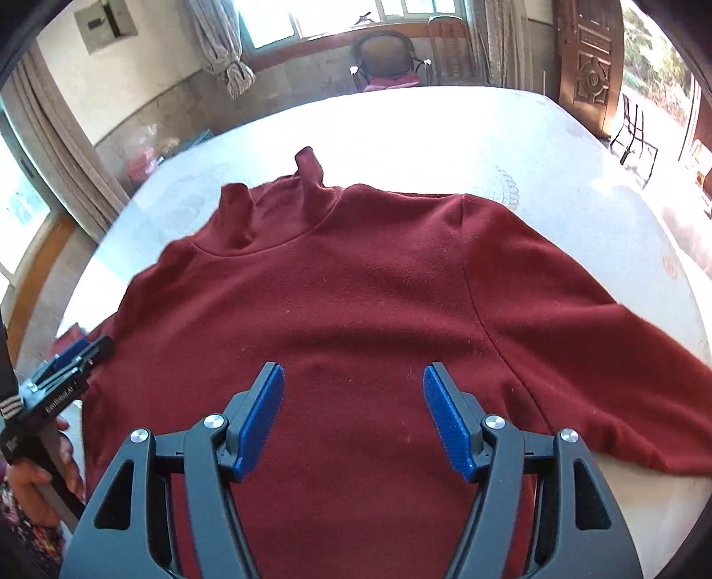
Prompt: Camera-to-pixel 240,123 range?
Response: 214.9 cm or so.

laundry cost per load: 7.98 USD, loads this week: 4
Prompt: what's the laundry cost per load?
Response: 7.98 USD

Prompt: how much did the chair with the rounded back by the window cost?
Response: Can't tell from the photo

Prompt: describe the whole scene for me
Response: A dark red high-neck top is spread out on a white table, with a gripper's two blue-padded fingers in front of it. A hand holding another gripper is at the left edge. Behind the table are chairs, curtained windows and an open door with daylight coming in.

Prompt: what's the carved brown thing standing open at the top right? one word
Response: Door

